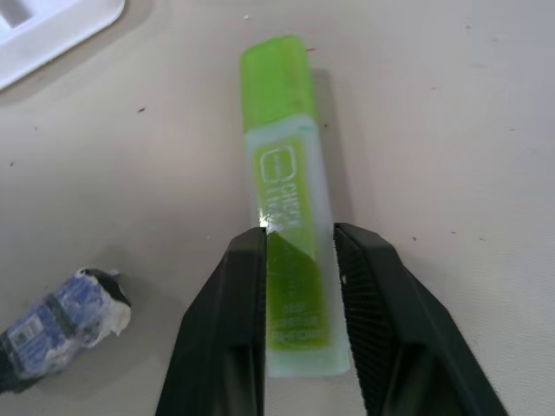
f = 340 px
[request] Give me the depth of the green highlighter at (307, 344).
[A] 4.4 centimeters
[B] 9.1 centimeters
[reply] B
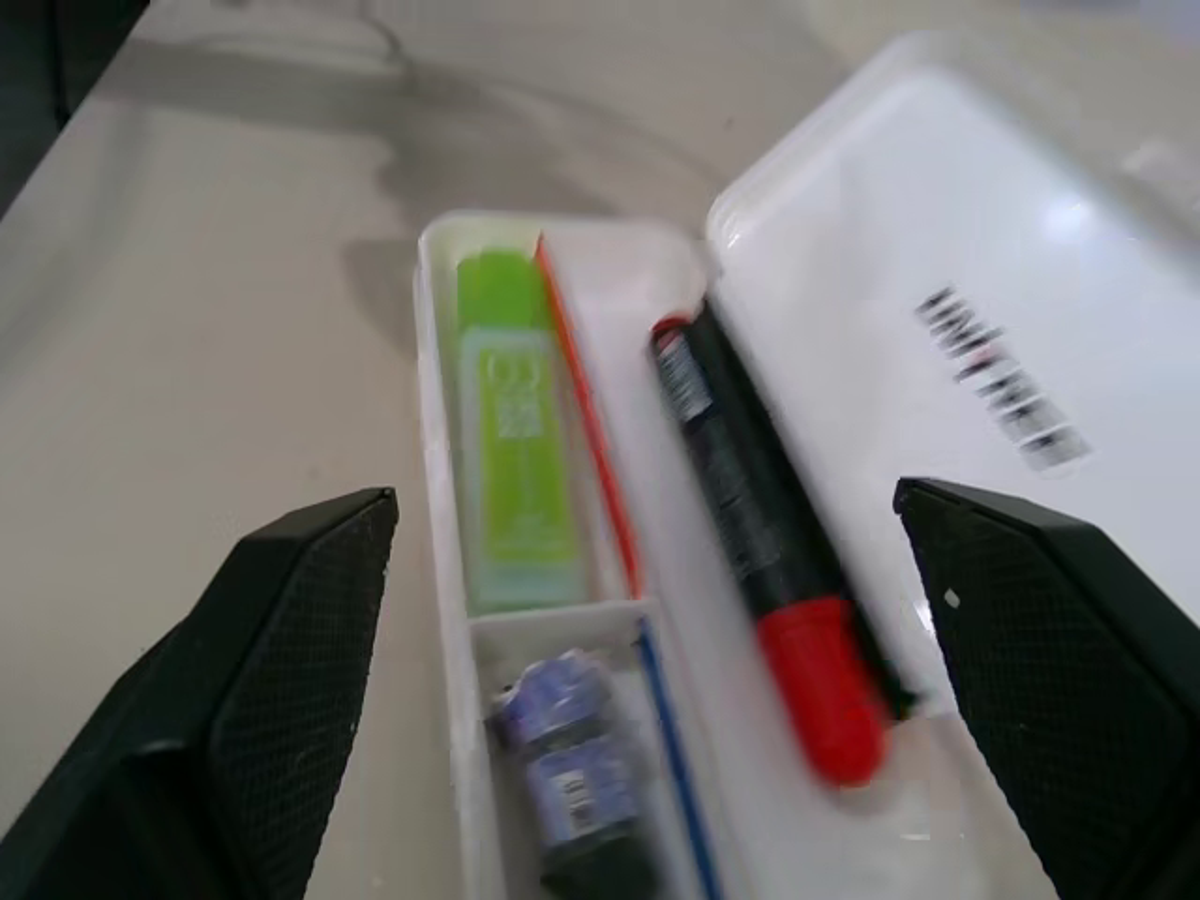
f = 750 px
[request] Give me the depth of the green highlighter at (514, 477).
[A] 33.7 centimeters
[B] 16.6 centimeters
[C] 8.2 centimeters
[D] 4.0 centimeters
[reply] B
